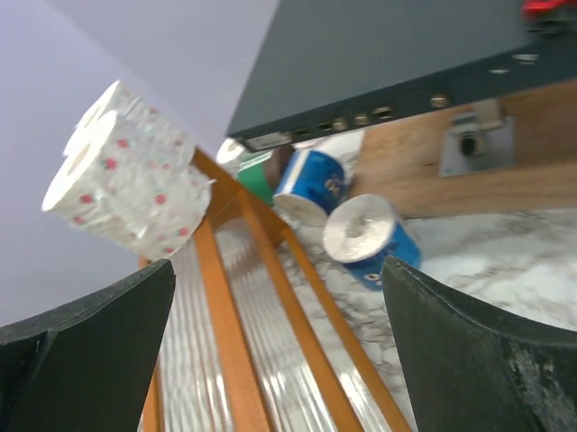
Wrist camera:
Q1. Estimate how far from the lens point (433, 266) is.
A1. The camera is 50.1 centimeters from point (433, 266).

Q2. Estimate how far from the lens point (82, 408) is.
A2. The camera is 8.3 centimeters from point (82, 408).

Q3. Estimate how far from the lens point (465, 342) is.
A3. The camera is 7.5 centimeters from point (465, 342).

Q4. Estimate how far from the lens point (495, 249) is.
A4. The camera is 46.1 centimeters from point (495, 249).

